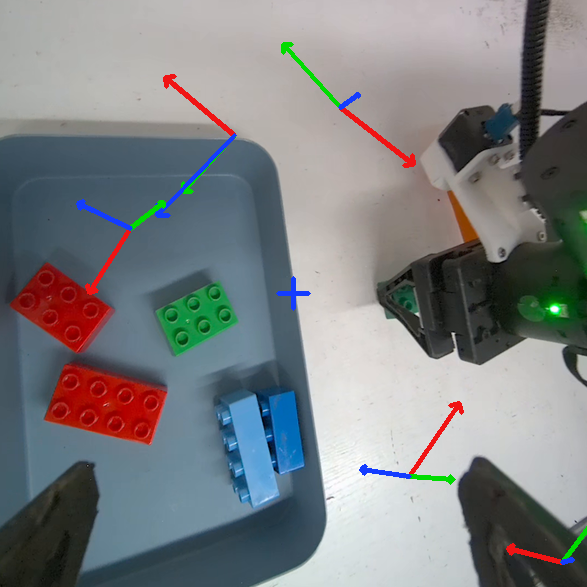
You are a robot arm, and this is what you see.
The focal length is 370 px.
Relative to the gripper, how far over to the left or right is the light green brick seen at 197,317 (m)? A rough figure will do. Left: 0.06m.
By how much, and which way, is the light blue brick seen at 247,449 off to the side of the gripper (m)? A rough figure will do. Left: 0.02m.
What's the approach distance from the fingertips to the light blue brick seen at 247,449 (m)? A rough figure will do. 0.10m.
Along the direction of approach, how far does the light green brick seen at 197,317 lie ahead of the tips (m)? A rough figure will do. 0.15m.
